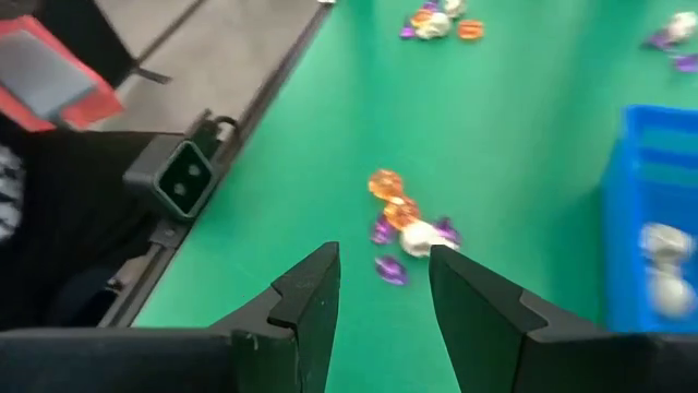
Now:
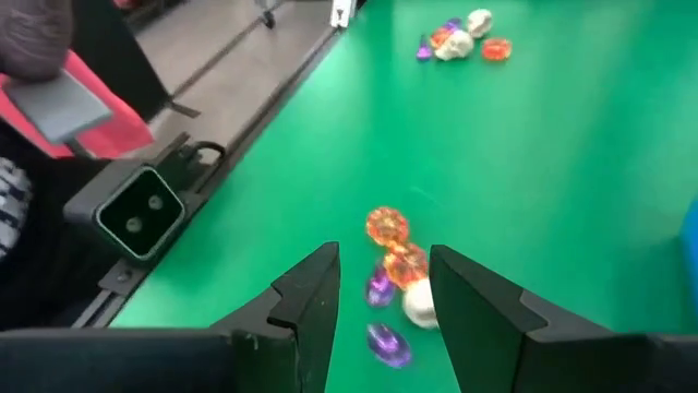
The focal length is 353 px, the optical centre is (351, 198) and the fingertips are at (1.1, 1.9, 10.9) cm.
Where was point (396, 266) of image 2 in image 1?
[394, 214]
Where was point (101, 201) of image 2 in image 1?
[156, 170]
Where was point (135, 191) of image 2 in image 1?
[179, 161]
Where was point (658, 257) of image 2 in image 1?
[582, 203]
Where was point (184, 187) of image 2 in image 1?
[210, 156]
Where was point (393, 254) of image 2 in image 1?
[391, 205]
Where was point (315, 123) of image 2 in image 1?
[315, 97]
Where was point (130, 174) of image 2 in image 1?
[174, 147]
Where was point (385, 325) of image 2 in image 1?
[387, 256]
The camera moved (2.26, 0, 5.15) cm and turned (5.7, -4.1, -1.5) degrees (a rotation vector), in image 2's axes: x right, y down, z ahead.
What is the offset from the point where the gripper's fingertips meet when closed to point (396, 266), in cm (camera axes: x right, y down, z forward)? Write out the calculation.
Same point in image 1: (394, 214)
Lens distortion: small
Corrected for the turn = (394, 214) rotated by (-5.7, 4.1, 1.5) degrees = (420, 251)
Disparity in x = 420 - 396 = 24 px
Pixels from centre = 420 - 351 = 69 px
Depth = (focal length * move right - pixels from centre * move ahead) / disparity = (353 * 2.26 - 69 * 5.15) / 24 = (797.78 - 355.35) / 24 = 442.43 / 24 = 18.4 cm
Right of the camera = (x - centre x) * depth / focal length = (396 - 351) * 18.4 / 353 = 2.3 cm
Down from the camera = (y - centre y) * depth / focal length = (266 - 198) * 18.4 / 353 = 3.5 cm
Offset = (right, down, depth) - fingertips = (2.3, 3.5, 18.4) - (1.1, 1.9, 10.9) = (1.2, 1.6, 7.5) cm
Between the fingers? no
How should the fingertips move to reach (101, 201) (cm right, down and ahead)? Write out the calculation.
Same point in image 1: (156, 170)
Lens distortion: small
Corrected for the turn = (156, 170) rotated by (-5.7, 4.1, 1.5) degrees = (189, 201)
Disparity in x = 189 - 101 = 88 px
Pixels from centre = 189 - 351 = -162 px
Depth = (focal length * move right - pixels from centre * move ahead) / disparity = (353 * 2.26 - (-162) * 5.15) / 88 = (797.78 - (-834.3)) / 88 = 1632.08 / 88 = 18.5 cm
Right of the camera = (x - centre x) * depth / focal length = (101 - 351) * 18.5 / 353 = -13.1 cm
Down from the camera = (y - centre y) * depth / focal length = (201 - 198) * 18.5 / 353 = 0.2 cm
Offset = (right, down, depth) - fingertips = (-13.1, 0.2, 18.5) - (1.1, 1.9, 10.9) = (-14.2, -1.7, 7.6) cm
Between the fingers? no
